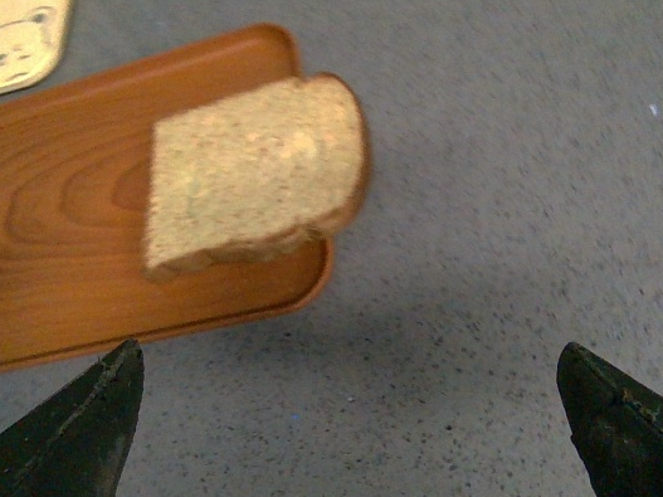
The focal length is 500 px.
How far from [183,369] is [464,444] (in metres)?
0.16

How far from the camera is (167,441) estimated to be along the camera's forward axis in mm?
271

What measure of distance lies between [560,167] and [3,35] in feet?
1.59

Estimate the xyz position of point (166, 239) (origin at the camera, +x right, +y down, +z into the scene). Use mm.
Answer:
(-97, -5, 291)

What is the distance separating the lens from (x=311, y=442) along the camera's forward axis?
0.26m

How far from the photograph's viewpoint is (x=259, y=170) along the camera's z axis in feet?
0.95

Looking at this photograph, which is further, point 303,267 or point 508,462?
point 303,267

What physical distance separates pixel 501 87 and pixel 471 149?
48 millimetres

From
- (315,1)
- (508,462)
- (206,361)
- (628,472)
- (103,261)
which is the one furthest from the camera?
(315,1)

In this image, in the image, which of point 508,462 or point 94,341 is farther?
point 94,341

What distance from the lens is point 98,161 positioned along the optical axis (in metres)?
0.35

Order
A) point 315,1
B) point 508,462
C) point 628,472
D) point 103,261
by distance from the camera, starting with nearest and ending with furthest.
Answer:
point 628,472 < point 508,462 < point 103,261 < point 315,1

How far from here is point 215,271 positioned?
0.30 meters

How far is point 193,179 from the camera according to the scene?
0.30m

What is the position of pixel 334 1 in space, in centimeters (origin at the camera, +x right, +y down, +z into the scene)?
(0.2, -18.5, 37.3)

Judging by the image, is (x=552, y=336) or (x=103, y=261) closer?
(x=552, y=336)

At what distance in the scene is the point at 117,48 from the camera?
405 mm

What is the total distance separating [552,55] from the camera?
0.31m

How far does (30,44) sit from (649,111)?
18.96 inches

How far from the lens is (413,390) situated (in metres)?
0.26

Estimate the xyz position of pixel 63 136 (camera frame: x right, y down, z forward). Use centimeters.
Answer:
(-20.6, -8.6, 37.4)

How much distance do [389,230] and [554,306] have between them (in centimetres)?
9.5

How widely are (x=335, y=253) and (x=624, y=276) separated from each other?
15.0cm
